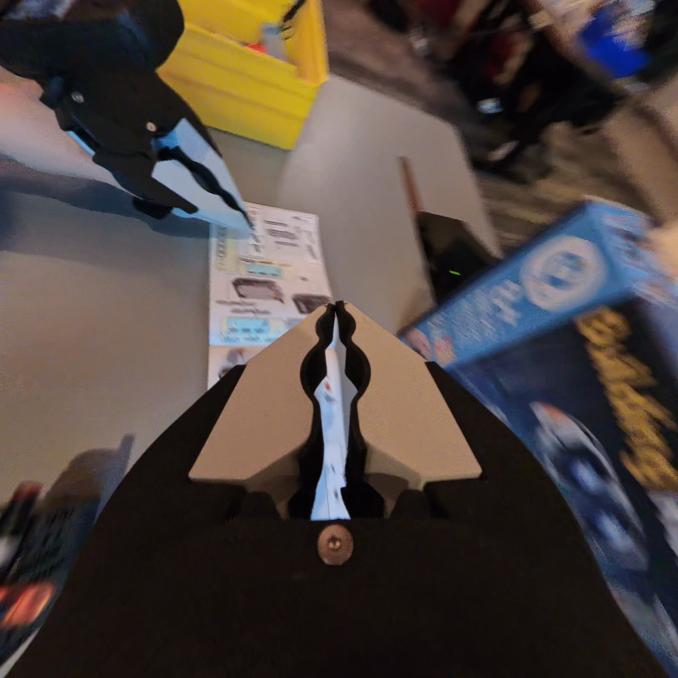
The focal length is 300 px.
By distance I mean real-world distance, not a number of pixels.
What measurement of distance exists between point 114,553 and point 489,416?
8.3 cm

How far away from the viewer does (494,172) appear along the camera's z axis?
83.98 inches

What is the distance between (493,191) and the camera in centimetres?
207.8

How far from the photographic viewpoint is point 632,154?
3.80 meters

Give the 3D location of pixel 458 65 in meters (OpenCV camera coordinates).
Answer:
(1.013, -2.323, 2.525)

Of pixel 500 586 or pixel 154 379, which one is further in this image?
pixel 154 379

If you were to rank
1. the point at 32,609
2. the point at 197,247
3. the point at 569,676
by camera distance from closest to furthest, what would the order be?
the point at 569,676 < the point at 32,609 < the point at 197,247

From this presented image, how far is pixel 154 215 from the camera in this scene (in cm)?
26.5

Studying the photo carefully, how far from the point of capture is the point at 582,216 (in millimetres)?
179

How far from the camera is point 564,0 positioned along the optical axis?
64.33 inches

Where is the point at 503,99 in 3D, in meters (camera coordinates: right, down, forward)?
(1.225, -1.791, 2.222)

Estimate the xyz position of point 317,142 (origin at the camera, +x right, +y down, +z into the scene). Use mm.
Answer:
(-32, -292, 443)

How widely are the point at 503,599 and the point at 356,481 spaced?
0.843ft

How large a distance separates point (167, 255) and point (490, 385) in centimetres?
31.3

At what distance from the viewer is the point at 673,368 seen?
0.14 metres

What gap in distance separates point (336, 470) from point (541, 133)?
2.47 metres

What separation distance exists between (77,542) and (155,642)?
209 mm

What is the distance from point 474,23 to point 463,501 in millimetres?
3556

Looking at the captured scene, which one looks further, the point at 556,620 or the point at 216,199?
the point at 216,199

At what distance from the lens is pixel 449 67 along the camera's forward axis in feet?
8.16

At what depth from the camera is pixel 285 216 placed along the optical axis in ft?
1.22

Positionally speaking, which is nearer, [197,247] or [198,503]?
[198,503]

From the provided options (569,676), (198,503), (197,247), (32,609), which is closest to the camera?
(569,676)
